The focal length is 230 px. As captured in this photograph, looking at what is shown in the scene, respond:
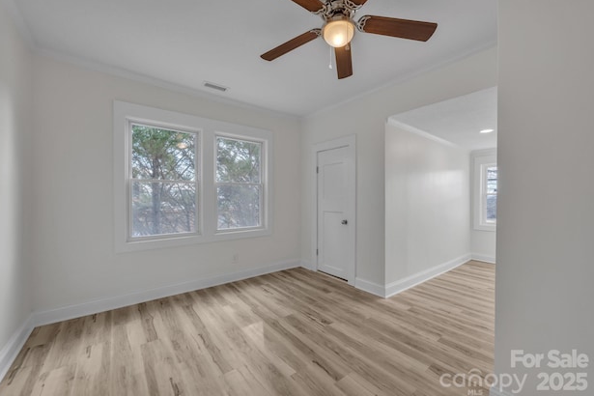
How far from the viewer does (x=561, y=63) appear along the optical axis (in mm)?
1143

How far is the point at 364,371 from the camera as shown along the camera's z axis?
5.40ft

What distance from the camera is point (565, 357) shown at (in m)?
1.12

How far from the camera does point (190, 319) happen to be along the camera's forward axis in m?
2.39

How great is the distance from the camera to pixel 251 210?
12.4ft

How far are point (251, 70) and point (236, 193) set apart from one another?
68.1 inches

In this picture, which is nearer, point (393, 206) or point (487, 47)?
point (487, 47)

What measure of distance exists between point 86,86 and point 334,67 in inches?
102

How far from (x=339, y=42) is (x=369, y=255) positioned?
2418 mm

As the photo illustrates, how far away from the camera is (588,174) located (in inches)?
42.1

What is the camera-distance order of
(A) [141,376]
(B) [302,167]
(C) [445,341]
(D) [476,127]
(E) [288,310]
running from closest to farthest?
(A) [141,376]
(C) [445,341]
(E) [288,310]
(D) [476,127]
(B) [302,167]

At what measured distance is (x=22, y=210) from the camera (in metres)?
2.09

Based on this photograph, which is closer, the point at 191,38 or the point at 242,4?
the point at 242,4

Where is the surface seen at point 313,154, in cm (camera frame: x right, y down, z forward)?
(28, -73, 391)

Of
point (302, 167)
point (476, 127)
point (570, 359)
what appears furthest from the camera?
point (302, 167)

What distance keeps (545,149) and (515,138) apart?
0.14 metres

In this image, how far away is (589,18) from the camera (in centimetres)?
107

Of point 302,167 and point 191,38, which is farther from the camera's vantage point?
point 302,167

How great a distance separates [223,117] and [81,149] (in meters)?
1.63

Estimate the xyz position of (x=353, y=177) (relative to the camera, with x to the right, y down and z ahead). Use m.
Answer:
(0.78, -0.29, 3.24)

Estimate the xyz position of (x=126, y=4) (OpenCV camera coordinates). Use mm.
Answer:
(-1231, -1395, 1728)

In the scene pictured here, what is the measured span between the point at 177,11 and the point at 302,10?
0.94m

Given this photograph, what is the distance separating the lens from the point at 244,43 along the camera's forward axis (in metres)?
2.15
